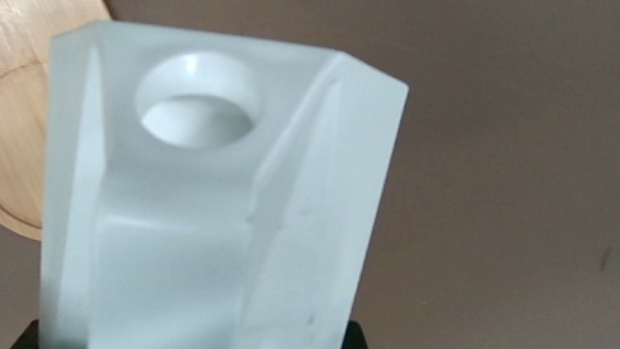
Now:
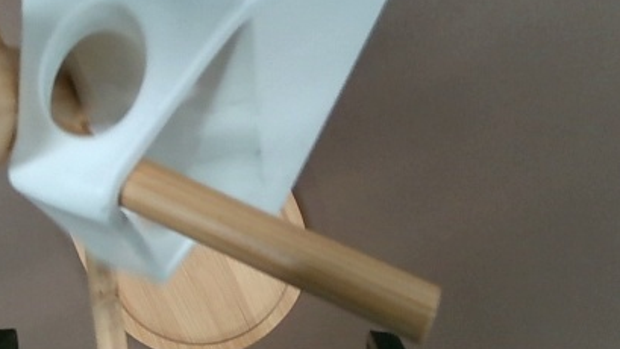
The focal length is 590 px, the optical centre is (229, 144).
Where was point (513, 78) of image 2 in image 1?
[364, 0]
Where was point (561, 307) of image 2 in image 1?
[399, 219]
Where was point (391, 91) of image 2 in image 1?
[245, 6]
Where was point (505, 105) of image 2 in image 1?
[355, 26]
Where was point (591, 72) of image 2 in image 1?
out of view
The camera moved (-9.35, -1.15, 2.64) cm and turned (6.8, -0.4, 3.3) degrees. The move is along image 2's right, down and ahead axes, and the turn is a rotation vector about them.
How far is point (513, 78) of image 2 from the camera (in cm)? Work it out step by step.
Match in image 1: (364, 0)
Lens distortion: small
Without the rotation = (364, 0) rotated by (-6.8, 0.4, -3.3) degrees = (359, 65)
Disparity in x = 359 - 513 = -154 px
Pixels from centre = 359 - 229 = 130 px
Depth = (focal length * move right - pixels from centre * move ahead) / disparity = (590 * (-9.35) - 130 * 2.64) / (-154) = (-5516.5 - 343.2) / (-154) = -5859.7 / (-154) = 38.0 cm
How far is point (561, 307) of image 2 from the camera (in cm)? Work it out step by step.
Match in image 1: (399, 219)
Lens distortion: small
Without the rotation = (399, 219) rotated by (-6.8, 0.4, -3.3) degrees = (413, 281)
Disparity in x = 413 - 561 = -148 px
Pixels from centre = 413 - 229 = 184 px
Depth = (focal length * move right - pixels from centre * move ahead) / disparity = (590 * (-9.35) - 184 * 2.64) / (-148) = (-5516.5 - 485.76) / (-148) = -6002.26 / (-148) = 40.6 cm
